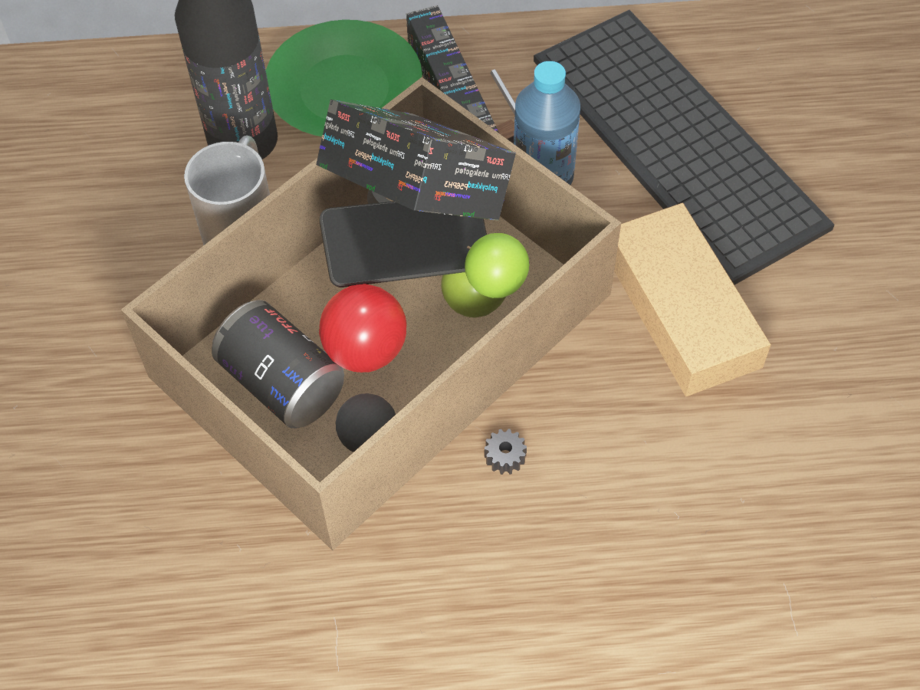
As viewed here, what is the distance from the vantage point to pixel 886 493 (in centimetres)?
124.7

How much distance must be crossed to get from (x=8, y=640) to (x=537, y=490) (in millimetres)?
483

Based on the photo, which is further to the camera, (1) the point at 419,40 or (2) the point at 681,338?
(1) the point at 419,40

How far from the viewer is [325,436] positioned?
1281 mm

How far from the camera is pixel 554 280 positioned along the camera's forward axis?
1229 millimetres

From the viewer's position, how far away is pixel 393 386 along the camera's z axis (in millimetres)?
1308

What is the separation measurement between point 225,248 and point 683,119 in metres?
0.516

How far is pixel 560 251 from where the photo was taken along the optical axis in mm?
1367

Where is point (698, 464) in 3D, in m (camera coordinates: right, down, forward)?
(0.220, 0.110, 1.264)

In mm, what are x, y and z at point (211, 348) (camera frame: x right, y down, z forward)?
(-231, 3, 1275)

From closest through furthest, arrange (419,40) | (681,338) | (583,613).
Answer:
(583,613) < (681,338) < (419,40)

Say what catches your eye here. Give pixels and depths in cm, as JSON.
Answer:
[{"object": "gear", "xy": [505, 458], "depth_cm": 125.0}, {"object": "bottle", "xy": [549, 120], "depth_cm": 133.1}]

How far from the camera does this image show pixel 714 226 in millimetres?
1385

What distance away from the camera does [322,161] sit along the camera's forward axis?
50.34 inches

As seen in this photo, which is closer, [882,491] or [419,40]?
[882,491]

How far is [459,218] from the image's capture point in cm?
129.2

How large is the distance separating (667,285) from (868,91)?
0.380 m

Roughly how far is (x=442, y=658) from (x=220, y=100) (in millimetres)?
594
